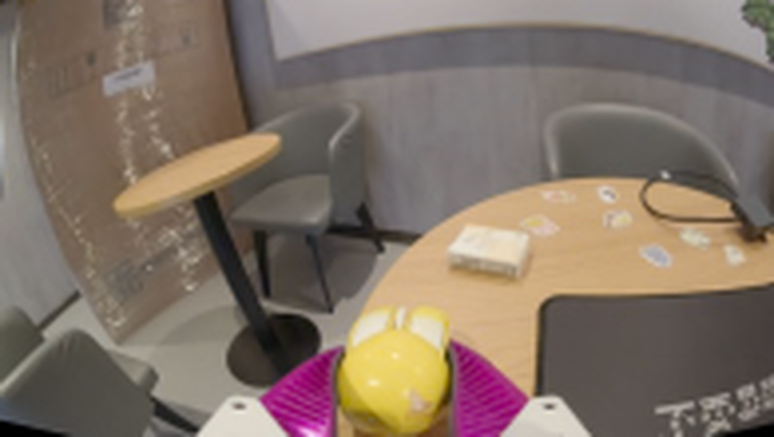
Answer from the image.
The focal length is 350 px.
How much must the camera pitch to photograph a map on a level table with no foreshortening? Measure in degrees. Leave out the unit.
63
